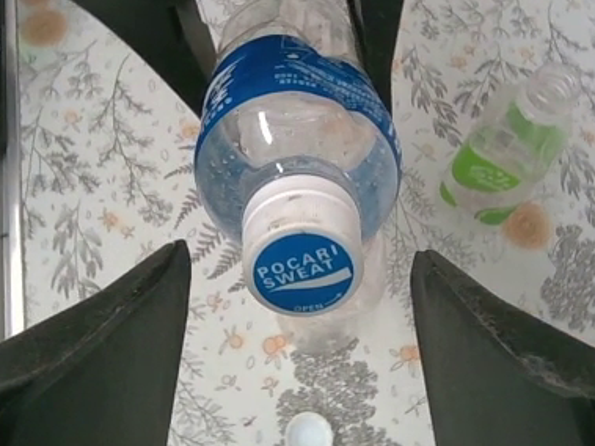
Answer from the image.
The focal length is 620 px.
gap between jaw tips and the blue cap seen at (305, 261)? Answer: 3 millimeters.
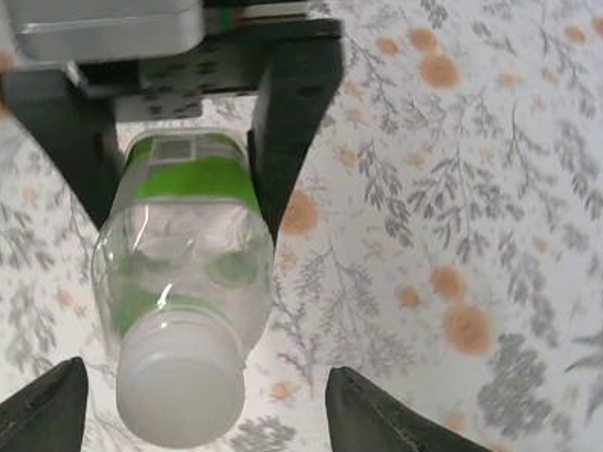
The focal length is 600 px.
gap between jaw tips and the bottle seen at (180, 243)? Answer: 48 millimeters.
